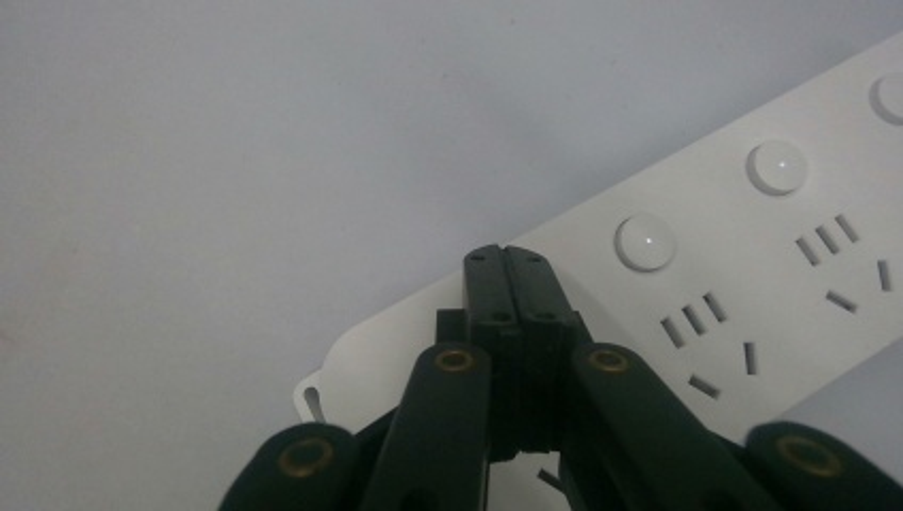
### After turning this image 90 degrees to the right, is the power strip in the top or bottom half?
Bottom.

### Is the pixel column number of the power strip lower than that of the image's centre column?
No.

